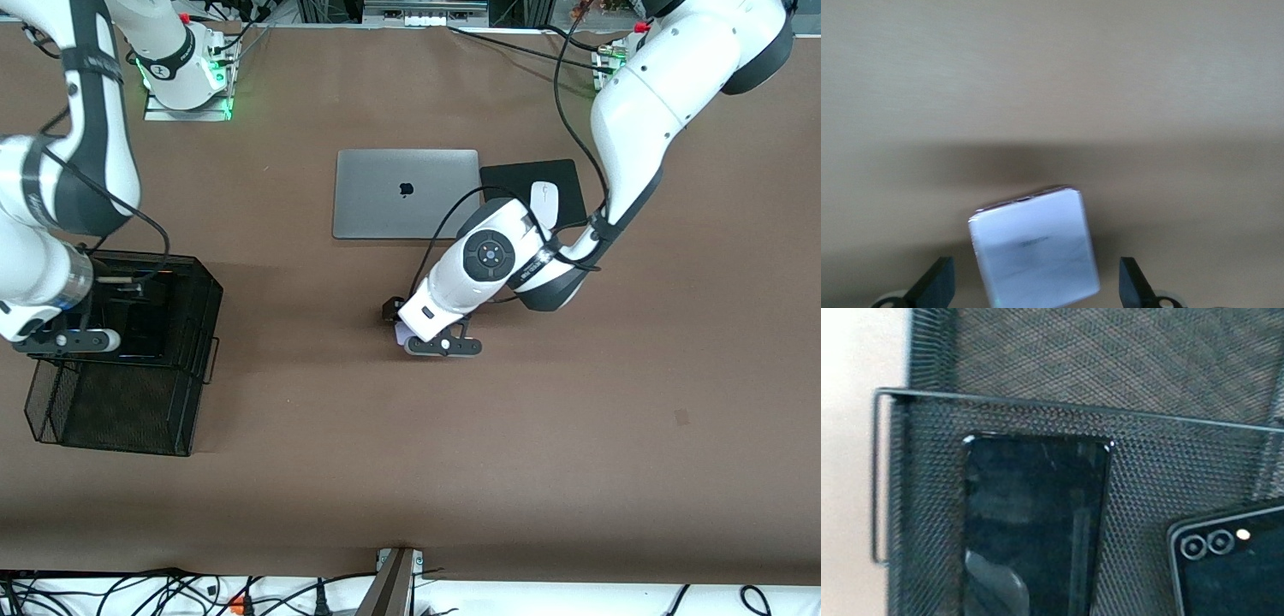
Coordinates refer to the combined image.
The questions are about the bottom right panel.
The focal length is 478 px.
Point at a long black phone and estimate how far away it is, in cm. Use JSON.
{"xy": [1032, 575], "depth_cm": 25.2}
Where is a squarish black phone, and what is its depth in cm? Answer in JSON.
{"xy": [1253, 583], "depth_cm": 23.9}
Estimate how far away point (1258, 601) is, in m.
0.241
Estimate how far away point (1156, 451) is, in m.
0.279
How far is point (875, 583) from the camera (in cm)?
39.5
